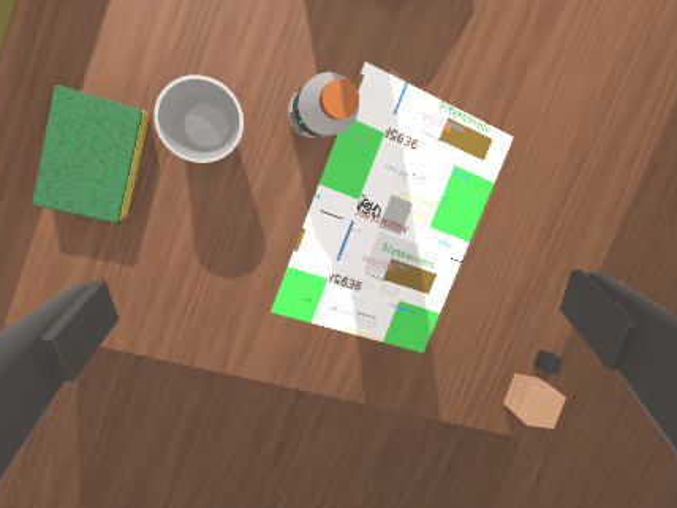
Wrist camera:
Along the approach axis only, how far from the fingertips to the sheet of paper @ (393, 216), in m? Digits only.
0.344
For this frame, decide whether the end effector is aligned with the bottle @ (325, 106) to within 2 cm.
yes
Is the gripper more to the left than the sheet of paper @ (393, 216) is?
yes
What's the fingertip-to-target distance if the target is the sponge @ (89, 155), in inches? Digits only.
13.5
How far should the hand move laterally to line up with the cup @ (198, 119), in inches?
5.3 left
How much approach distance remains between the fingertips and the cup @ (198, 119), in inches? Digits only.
12.6
